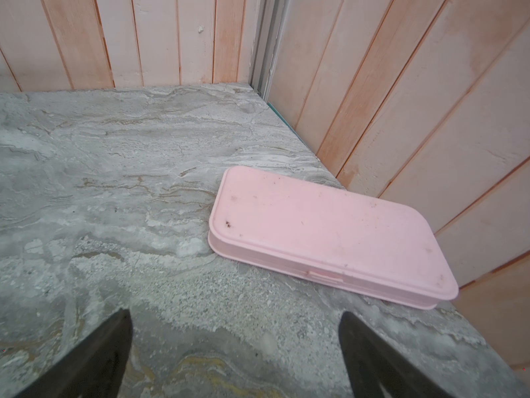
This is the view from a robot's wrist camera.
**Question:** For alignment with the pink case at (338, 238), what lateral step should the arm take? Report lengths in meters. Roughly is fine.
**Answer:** Probably 0.09 meters to the right.

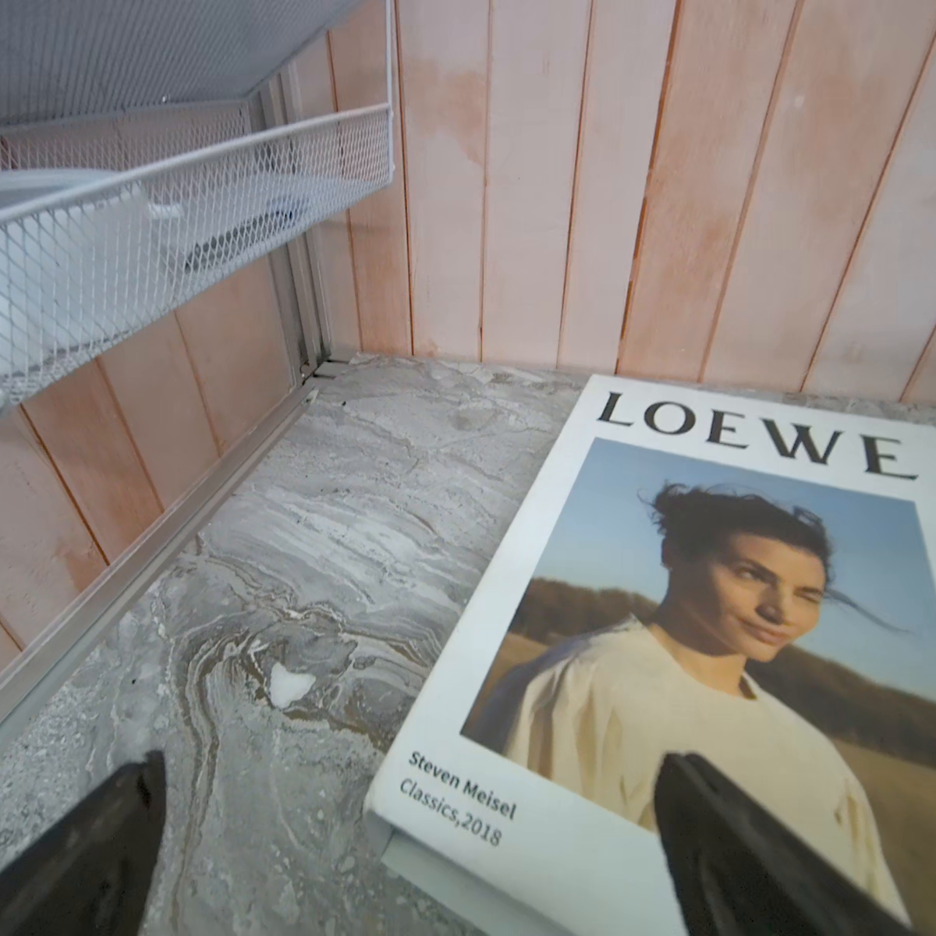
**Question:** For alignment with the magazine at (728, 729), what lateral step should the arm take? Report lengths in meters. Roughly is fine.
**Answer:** Probably 0.10 meters to the right.

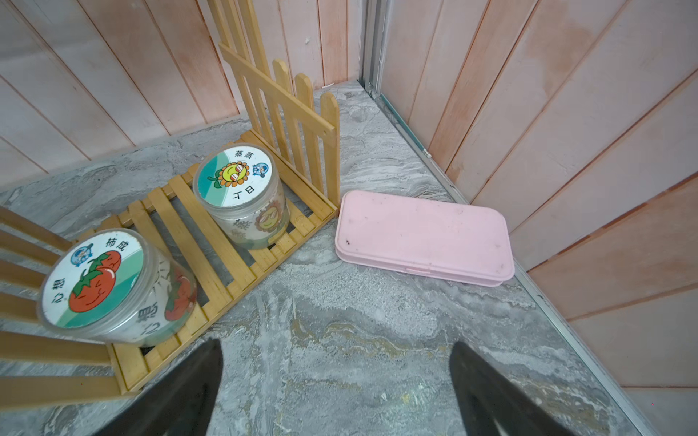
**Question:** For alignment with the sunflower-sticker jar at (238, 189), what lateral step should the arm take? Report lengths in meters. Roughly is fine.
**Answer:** Probably 0.10 meters to the left.

